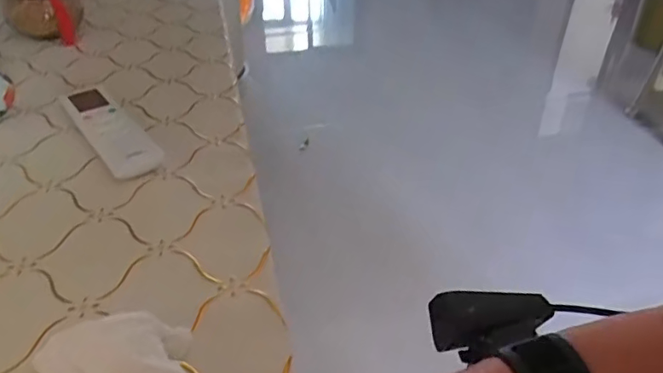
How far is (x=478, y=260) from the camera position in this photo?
1.64 metres

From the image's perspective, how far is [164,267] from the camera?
0.41 m

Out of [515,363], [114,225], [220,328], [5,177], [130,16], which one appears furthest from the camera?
[130,16]

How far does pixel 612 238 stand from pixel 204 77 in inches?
56.27

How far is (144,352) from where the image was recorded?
301 millimetres

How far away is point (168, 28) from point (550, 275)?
1.45 metres

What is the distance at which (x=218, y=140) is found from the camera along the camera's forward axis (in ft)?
1.80

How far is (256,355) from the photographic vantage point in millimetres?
343

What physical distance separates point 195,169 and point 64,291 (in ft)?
0.53

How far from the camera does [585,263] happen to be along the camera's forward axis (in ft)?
5.54

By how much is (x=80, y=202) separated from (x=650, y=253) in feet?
5.49

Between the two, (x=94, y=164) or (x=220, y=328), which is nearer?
(x=220, y=328)

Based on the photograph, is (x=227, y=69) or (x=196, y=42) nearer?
(x=227, y=69)

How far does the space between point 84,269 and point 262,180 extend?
1192 millimetres

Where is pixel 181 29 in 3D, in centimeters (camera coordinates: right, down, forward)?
(-21.8, -22.9, 78.2)

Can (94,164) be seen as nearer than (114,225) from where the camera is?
No

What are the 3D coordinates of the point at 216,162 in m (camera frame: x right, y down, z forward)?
(-0.110, -0.023, 0.517)

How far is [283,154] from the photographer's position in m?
1.51

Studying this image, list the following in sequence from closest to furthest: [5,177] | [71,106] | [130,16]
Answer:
[5,177] → [71,106] → [130,16]

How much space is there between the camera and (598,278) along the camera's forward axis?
5.561 feet

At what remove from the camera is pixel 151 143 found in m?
0.50

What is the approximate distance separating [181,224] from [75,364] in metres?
0.16

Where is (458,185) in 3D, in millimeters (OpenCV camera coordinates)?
(385, -4, 1620)
